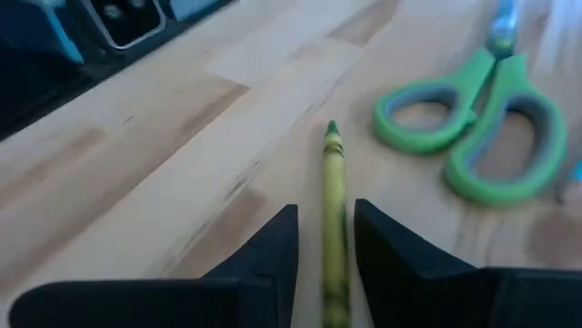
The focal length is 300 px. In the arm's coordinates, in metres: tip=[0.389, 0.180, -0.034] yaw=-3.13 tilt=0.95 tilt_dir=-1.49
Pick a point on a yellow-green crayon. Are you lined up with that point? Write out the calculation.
Yellow-green crayon: at (334, 205)
Going straight down, the gripper lands at: (326, 214)
Offset right in the image ≈ 0.003 m
Offset up in the image ≈ 0.002 m
Image right, in the arm's axes = (cos(yaw), sin(yaw)) = (cos(-3.13), sin(-3.13)) = (-1.000, -0.012)
Image up, in the arm's axes = (-sin(yaw), cos(yaw)) = (0.012, -1.000)
Move = offset right × image right + offset up × image up = 0.003 × (-1.000, -0.012) + 0.002 × (0.012, -1.000) = (-0.003, -0.002) m
Goal = tip + move = (0.389, 0.180) + (-0.003, -0.002) = (0.386, 0.178) m
Distance to move = √((-0.003)² + (-0.002)²) = 0.004 m
Lined up (within 0.02 m)? 0.004 < 0.02, so yes
